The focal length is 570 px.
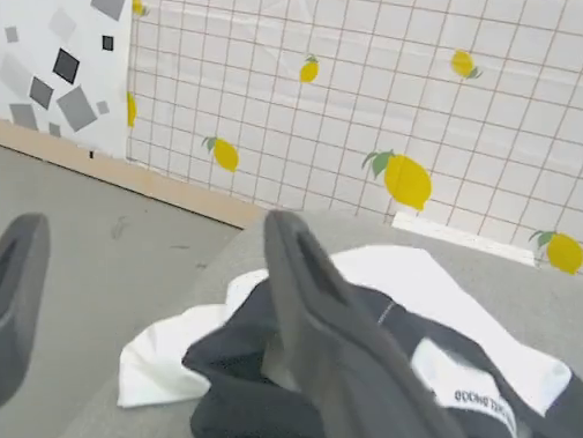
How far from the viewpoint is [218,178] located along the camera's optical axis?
3.897ft

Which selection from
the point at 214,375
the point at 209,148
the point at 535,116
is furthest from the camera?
the point at 209,148

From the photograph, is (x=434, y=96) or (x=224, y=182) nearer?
(x=434, y=96)

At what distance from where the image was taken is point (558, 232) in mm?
1045

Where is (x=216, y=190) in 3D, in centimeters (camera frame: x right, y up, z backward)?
(-15.6, 6.2, -120.2)

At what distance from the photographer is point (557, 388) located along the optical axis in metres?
0.363

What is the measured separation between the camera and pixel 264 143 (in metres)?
1.125

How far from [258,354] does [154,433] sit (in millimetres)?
106

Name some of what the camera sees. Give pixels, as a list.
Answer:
- garment [448,380]

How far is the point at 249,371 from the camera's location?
0.275 m

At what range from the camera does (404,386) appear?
0.279ft

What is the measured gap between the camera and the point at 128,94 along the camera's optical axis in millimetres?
1160

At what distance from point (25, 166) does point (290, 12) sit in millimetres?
741

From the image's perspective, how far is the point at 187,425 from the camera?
0.334 meters

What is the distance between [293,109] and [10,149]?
0.765m

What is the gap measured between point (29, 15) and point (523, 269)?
3.531 ft

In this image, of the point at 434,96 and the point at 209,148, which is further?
the point at 209,148

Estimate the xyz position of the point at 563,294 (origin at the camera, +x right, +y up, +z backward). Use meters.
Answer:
(0.212, -0.059, -0.531)
